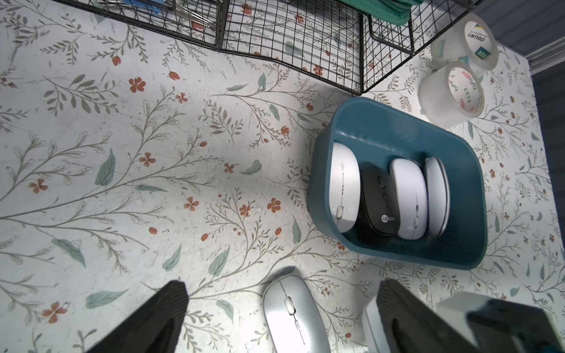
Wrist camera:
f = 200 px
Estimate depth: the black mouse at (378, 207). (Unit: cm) 26
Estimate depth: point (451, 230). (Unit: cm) 30
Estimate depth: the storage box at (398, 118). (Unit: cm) 26
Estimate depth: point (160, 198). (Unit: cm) 21
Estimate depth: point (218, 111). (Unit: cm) 24
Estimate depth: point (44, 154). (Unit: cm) 18
